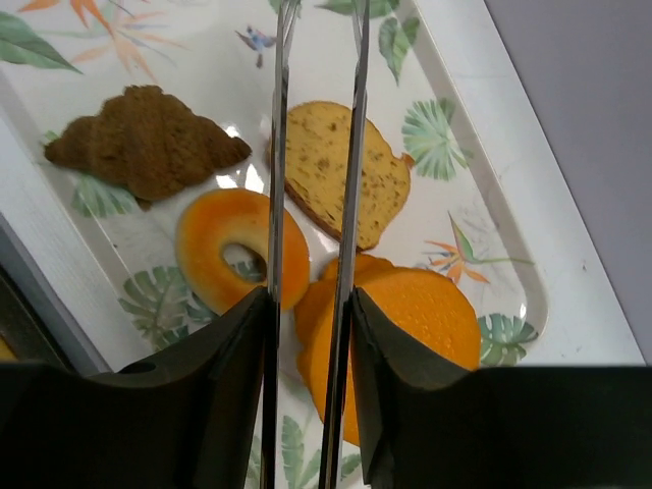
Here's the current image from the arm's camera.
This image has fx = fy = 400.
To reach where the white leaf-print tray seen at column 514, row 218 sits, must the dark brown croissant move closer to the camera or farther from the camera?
farther
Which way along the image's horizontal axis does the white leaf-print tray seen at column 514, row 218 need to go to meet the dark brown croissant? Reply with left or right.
left
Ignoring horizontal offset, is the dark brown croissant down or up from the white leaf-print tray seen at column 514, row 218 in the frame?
up
